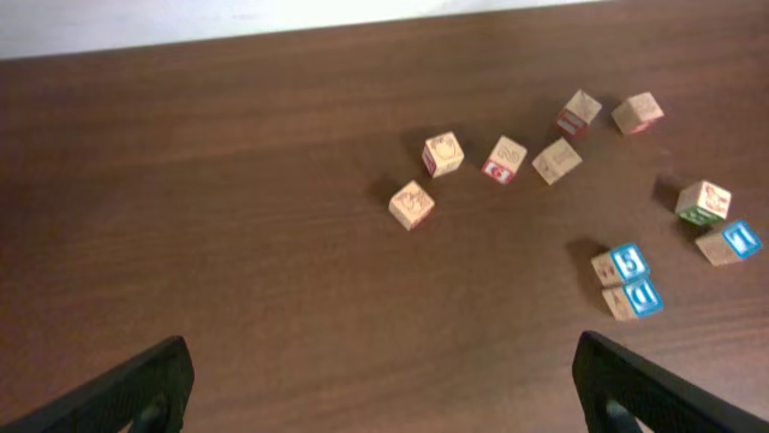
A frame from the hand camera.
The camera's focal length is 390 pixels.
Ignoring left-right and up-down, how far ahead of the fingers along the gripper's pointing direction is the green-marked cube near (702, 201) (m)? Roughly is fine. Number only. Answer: 0.29
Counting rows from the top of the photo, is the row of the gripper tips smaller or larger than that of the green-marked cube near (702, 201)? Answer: larger
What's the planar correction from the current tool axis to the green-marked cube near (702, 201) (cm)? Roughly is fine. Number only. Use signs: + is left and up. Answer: (-32, -8)
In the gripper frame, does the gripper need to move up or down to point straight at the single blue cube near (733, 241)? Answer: down
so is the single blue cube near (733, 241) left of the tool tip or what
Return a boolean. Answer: false
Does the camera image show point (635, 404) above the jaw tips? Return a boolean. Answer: false
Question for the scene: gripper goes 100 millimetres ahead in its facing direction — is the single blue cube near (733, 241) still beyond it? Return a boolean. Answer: true
